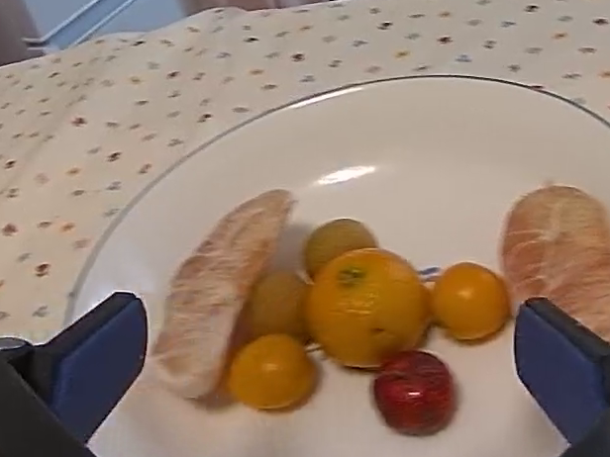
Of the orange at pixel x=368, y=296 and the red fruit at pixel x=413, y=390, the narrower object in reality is the red fruit.
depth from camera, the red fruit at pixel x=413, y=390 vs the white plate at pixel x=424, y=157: closer
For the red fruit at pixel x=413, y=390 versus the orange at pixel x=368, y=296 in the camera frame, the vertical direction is down.
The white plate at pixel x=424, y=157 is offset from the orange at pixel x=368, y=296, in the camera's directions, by 3 cm right, 4 cm up and 8 cm forward.
